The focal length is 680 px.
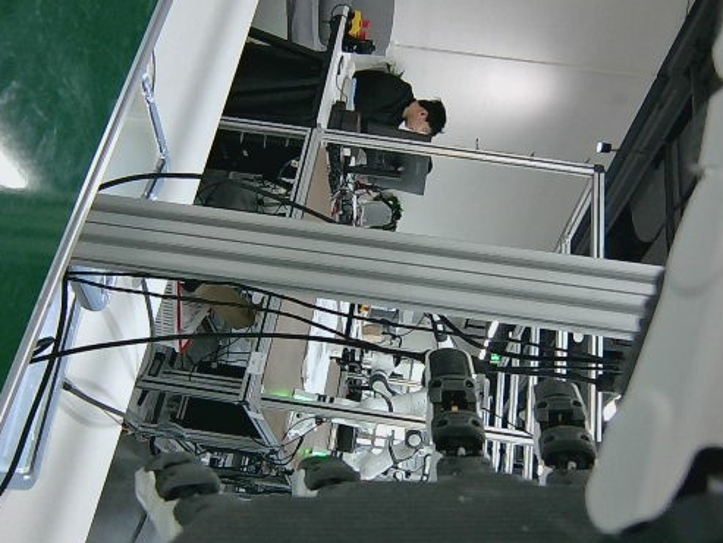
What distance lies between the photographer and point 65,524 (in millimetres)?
1072

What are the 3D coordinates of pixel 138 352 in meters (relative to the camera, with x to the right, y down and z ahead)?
(-0.413, 0.152, 1.279)

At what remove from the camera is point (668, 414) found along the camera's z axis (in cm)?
8.0

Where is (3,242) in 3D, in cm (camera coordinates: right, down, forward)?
(-18.2, -1.4, 35.6)

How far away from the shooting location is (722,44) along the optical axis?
0.094 m

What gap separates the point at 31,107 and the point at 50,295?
113 millimetres

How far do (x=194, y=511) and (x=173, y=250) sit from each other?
435 millimetres

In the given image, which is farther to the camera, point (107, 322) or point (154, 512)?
point (107, 322)

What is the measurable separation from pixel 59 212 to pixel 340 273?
225 mm

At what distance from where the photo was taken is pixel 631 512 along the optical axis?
0.081 meters

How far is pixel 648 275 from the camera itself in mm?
540

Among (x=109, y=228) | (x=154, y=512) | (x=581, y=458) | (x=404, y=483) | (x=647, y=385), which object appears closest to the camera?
(x=647, y=385)

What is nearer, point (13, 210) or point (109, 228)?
point (13, 210)

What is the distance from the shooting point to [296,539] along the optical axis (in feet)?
0.296

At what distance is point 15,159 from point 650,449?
1.167 ft

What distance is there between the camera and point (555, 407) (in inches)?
8.78

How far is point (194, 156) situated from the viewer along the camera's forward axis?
142.0 cm

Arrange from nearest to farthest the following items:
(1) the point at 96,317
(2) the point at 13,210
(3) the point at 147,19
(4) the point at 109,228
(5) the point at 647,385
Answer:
(5) the point at 647,385
(2) the point at 13,210
(3) the point at 147,19
(4) the point at 109,228
(1) the point at 96,317

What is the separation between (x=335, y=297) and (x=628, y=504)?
1.617 feet

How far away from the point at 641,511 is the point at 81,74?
1.356 feet

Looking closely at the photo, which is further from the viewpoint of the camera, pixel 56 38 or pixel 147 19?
pixel 147 19

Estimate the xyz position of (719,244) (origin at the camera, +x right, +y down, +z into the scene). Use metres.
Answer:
(0.044, -0.003, 0.081)

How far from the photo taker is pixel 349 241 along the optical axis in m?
0.570
